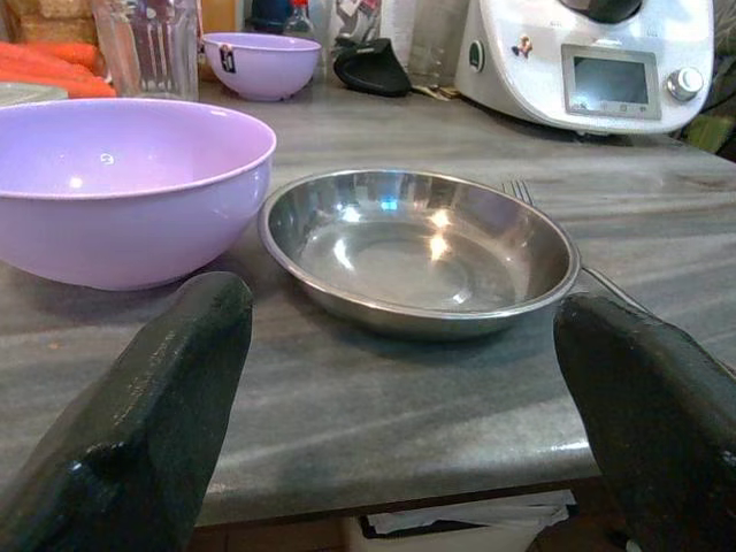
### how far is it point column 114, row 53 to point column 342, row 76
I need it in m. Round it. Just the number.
0.34

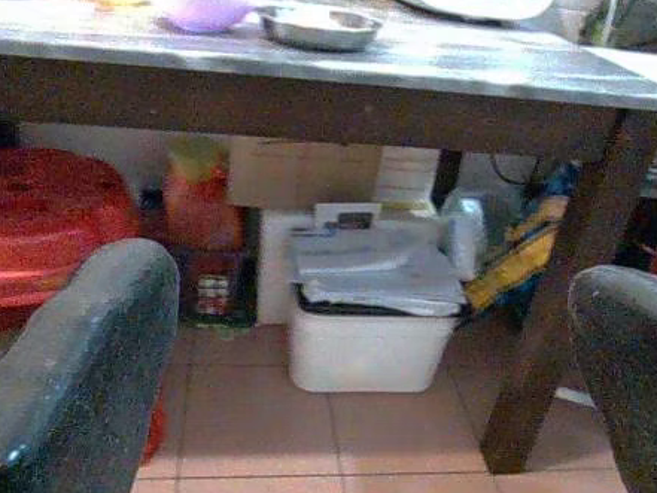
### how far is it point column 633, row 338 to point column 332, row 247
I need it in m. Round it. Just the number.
1.11

